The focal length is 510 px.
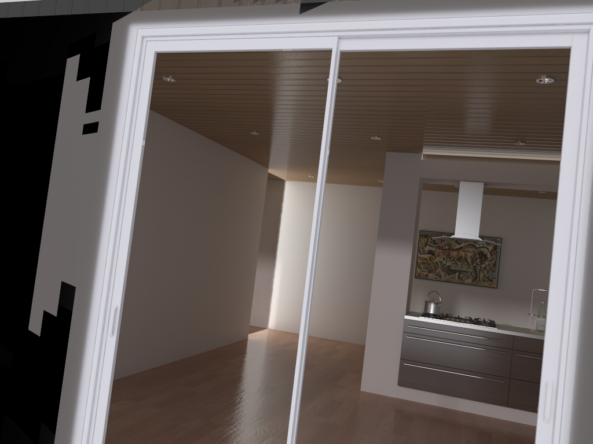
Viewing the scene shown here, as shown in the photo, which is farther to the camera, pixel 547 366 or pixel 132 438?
pixel 132 438

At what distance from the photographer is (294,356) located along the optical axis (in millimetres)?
7071

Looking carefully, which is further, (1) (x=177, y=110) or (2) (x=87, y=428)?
(1) (x=177, y=110)

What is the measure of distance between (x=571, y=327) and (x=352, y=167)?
17.3ft

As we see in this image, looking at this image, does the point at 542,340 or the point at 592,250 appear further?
the point at 542,340

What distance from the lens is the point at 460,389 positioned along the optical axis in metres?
5.30

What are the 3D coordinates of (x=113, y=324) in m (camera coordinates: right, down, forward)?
(-0.99, 0.55, 2.78)

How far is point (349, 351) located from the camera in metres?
7.98

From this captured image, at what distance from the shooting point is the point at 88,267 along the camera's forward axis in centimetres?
283

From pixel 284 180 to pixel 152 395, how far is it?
5.33 metres

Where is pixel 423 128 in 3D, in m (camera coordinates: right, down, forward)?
(1.14, -0.85, 4.64)

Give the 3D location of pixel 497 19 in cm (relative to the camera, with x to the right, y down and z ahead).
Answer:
(88, -89, 225)

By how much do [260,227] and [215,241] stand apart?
1469 millimetres

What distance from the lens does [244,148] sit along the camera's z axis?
6.71 m

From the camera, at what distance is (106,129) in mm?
2871

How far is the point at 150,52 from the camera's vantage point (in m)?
2.86

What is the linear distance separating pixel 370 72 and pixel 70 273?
2233 mm

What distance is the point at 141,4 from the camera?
9.42ft

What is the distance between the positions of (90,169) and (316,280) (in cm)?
646

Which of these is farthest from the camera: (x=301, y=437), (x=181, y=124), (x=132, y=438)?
(x=181, y=124)

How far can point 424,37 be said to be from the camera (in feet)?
7.88

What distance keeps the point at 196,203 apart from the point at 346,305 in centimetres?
373

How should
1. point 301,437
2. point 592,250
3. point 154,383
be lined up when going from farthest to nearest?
1. point 154,383
2. point 301,437
3. point 592,250
